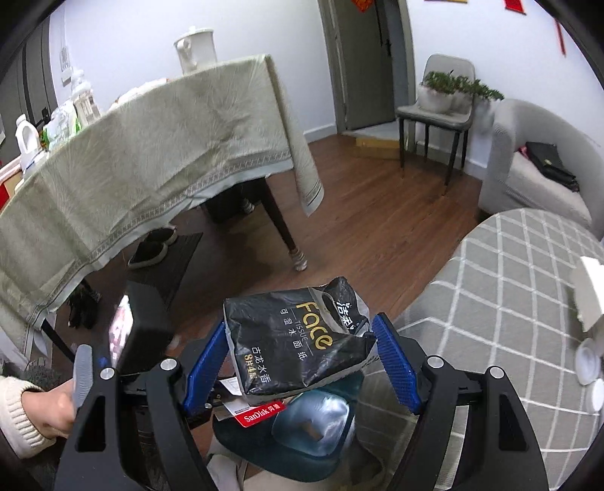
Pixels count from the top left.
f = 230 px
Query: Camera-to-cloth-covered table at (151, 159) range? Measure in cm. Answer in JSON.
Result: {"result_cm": 35.4}
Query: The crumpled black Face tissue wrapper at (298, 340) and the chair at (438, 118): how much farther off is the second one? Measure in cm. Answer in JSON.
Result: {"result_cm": 78.4}
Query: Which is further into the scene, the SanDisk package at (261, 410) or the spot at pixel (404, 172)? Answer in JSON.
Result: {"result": "spot at pixel (404, 172)"}
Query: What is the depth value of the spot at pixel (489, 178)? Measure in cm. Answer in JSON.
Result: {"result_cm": 70.8}
